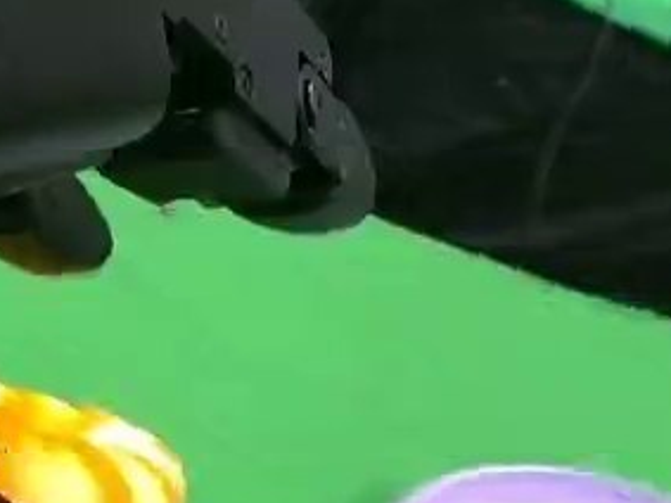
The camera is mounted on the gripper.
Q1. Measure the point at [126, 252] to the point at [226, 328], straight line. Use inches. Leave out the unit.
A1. 2.7

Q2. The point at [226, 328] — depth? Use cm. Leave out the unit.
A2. 41.2

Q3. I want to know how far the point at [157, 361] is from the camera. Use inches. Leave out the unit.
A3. 14.8

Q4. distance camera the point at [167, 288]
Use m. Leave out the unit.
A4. 0.426

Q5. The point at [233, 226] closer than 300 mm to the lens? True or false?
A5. False

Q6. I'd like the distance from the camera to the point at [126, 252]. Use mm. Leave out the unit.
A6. 442

